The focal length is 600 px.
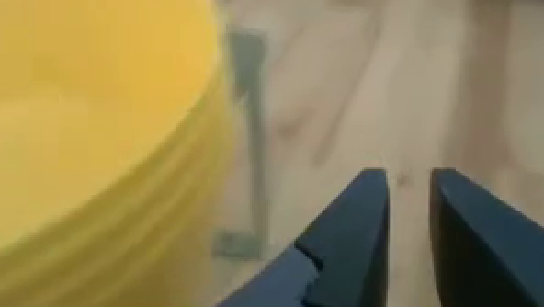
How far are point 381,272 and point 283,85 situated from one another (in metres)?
0.383

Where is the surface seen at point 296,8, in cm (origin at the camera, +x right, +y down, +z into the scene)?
(2.4, -13.7, 55.6)

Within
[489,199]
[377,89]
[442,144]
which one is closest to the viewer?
[489,199]

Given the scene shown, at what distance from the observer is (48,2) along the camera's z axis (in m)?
0.164

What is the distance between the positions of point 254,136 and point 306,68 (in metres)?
0.206

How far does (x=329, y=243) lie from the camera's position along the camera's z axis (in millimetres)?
76

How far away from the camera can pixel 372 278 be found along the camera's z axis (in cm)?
7.1

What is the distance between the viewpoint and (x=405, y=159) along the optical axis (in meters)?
0.386

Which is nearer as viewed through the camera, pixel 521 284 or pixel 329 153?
pixel 521 284

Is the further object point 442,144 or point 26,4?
point 442,144

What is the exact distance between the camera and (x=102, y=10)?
0.524 ft

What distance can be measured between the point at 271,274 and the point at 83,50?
0.117 m

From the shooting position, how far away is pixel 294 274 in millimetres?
69

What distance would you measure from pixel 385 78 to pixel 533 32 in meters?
0.156

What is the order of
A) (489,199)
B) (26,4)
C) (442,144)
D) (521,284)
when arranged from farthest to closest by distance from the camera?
(442,144) → (26,4) → (489,199) → (521,284)

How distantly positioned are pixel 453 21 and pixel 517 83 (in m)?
0.107

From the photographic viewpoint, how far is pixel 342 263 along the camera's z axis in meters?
0.071

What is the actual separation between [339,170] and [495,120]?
12.3cm

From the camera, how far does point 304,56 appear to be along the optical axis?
0.491m

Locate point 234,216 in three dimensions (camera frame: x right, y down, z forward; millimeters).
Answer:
(-21, 36, 360)

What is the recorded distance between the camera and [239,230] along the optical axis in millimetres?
350

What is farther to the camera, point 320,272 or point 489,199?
point 489,199

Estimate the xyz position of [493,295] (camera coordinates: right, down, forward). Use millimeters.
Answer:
(27, 17, 70)
